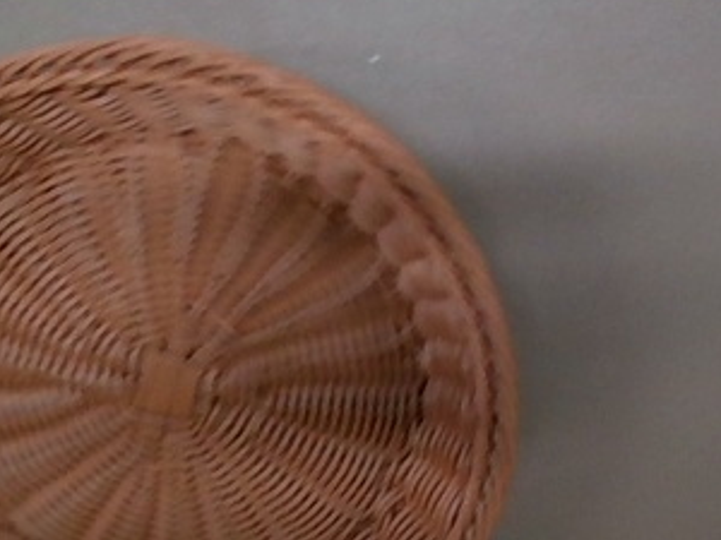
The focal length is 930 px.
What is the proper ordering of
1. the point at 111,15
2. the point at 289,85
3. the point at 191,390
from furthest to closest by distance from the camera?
the point at 191,390, the point at 111,15, the point at 289,85

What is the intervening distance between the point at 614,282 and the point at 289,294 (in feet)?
0.472

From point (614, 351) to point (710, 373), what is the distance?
1.84 inches

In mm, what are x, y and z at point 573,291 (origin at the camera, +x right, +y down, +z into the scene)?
(96, 10, 413)

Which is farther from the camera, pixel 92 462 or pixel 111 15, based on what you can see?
pixel 92 462

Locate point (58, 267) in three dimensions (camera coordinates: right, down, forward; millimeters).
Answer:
(-130, 0, 411)

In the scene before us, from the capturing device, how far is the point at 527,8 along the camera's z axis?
1.272 ft

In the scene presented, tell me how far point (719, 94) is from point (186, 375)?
0.859ft

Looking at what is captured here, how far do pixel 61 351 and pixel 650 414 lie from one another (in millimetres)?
270

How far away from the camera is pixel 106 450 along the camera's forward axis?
0.430 m

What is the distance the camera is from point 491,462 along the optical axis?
0.373m

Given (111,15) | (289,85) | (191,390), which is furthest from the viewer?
(191,390)

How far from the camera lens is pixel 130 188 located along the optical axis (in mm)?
401

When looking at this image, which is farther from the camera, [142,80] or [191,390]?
[191,390]

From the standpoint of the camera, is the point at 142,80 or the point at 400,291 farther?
the point at 400,291

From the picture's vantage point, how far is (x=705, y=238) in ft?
1.331

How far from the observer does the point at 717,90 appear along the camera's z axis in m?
0.392

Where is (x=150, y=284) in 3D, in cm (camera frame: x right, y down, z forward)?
(-9.1, 0.7, 41.0)

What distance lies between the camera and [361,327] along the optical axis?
0.410 metres

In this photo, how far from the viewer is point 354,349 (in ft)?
1.352

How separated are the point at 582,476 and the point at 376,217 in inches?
6.44

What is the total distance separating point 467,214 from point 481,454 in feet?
0.343

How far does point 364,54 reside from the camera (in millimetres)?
394
